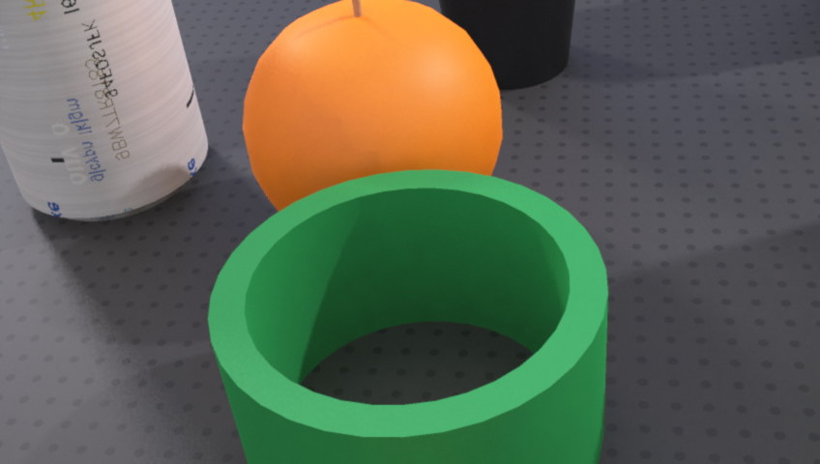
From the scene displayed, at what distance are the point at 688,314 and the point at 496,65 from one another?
14.1 cm

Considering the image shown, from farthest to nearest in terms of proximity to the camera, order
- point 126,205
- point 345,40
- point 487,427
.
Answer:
point 126,205 > point 345,40 > point 487,427

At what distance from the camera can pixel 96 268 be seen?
33.1 centimetres

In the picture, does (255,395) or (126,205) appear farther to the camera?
(126,205)

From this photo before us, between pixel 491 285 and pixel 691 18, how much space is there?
205 mm

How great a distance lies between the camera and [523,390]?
20.6 centimetres

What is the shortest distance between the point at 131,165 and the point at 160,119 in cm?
1.8

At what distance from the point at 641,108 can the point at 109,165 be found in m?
0.191

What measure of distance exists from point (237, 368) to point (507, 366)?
87 millimetres

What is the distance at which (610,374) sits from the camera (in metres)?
0.272

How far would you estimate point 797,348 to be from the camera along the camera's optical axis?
27.3 cm

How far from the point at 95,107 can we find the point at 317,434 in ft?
0.531

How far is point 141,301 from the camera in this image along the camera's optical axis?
1.034 feet

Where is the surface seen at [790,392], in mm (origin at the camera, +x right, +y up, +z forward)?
(98, -42, 261)

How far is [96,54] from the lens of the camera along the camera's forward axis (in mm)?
310

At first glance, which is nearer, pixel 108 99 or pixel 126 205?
pixel 108 99

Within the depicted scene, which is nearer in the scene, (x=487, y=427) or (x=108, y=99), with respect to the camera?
(x=487, y=427)

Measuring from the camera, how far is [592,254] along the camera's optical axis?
0.238m

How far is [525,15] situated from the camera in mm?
372

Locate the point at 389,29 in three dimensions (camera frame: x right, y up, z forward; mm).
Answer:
(-6, 57, 286)

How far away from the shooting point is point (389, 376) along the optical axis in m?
0.279

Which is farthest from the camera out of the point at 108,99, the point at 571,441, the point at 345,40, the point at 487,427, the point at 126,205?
the point at 126,205

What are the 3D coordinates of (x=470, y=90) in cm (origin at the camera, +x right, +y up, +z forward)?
(1.7, 4.0, 28.8)
